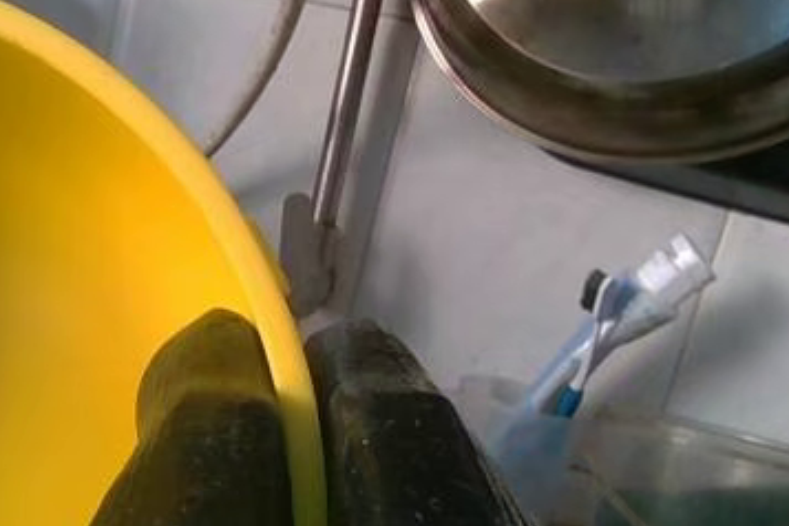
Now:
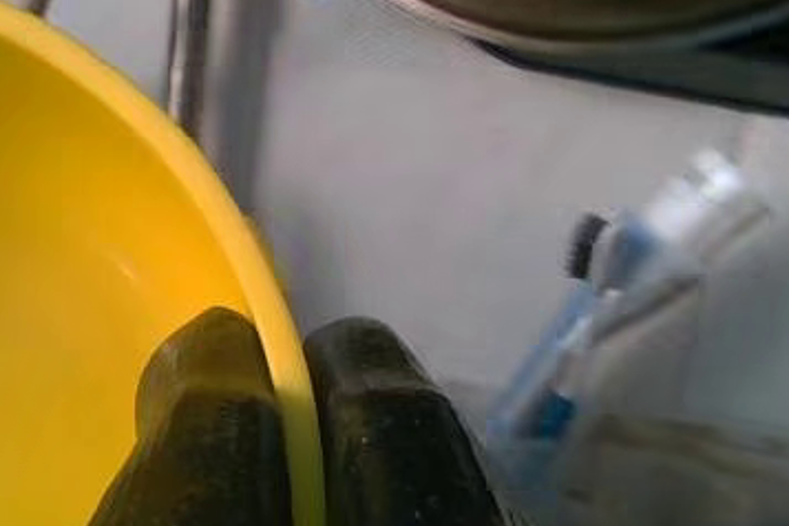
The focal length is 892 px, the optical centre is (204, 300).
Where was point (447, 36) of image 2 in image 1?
[519, 141]
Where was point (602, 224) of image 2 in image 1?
[603, 276]
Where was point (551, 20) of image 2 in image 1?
[588, 140]
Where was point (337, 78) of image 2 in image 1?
[439, 161]
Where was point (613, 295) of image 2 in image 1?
[609, 324]
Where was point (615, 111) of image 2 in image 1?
[634, 201]
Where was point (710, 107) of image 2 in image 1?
[701, 204]
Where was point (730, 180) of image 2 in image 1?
[690, 256]
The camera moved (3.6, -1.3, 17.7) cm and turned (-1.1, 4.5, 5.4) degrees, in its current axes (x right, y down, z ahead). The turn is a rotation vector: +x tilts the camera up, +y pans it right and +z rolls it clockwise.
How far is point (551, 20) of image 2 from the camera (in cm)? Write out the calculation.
Match in image 1: (588, 140)
Lens distortion: small
Corrected for the turn = (588, 140) rotated by (1.1, -4.5, -5.4) degrees = (492, 96)
Disparity in y = 96 - 20 = 76 px
Pixels from centre = 96 - 300 = -204 px
Depth = (focal length * move down - pixels from centre * move ahead) / disparity = (892 * (-1.3) - (-204) * 17.7) / 76 = (-1159.6 - (-3610.8)) / 76 = 2451.2 / 76 = 32.3 cm
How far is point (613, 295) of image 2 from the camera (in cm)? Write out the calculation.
Match in image 1: (609, 324)
Lens distortion: small
Corrected for the turn = (609, 324) rotated by (1.1, -4.5, -5.4) degrees = (527, 273)
Disparity in x = 527 - 613 = -86 px
Pixels from centre = 527 - 204 = 323 px
Depth = (focal length * move right - pixels from centre * move ahead) / disparity = (892 * 3.6 - 323 * 17.7) / (-86) = (3211.2 - 5717.1) / (-86) = -2505.9 / (-86) = 29.1 cm
